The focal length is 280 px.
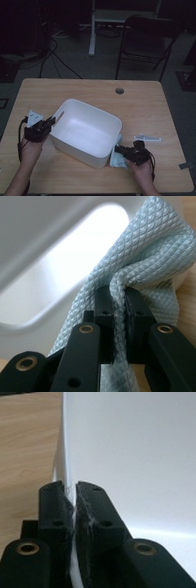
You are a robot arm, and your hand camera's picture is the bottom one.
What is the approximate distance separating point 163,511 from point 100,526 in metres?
0.204

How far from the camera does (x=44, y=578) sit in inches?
2.45

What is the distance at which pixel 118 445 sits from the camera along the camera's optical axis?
0.770 feet

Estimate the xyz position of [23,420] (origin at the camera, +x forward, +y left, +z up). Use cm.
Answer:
(39.6, 11.0, 10.3)

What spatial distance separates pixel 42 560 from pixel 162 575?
1.13 inches

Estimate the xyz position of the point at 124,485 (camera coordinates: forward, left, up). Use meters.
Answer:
(0.254, -0.022, 0.004)

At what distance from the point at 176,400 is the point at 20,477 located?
0.175 metres

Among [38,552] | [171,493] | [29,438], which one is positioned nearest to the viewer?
[38,552]

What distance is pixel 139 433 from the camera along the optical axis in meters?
0.234

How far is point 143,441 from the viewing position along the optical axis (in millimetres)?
238

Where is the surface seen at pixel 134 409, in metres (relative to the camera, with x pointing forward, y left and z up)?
(0.223, -0.027, 0.062)

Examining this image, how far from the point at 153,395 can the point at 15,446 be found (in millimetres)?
193

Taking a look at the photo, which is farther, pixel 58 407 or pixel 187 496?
pixel 58 407

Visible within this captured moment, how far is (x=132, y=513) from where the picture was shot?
10.52 inches

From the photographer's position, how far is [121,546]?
78mm

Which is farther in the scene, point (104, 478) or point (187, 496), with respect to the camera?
point (187, 496)

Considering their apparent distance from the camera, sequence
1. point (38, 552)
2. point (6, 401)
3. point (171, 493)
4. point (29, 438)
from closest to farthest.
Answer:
1. point (38, 552)
2. point (171, 493)
3. point (29, 438)
4. point (6, 401)

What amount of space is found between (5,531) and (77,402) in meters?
0.133

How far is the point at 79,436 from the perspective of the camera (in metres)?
0.217

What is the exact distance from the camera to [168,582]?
65mm

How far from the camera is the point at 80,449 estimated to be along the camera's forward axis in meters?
0.222

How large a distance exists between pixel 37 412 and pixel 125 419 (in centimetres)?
23.3

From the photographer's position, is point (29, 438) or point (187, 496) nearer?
point (187, 496)
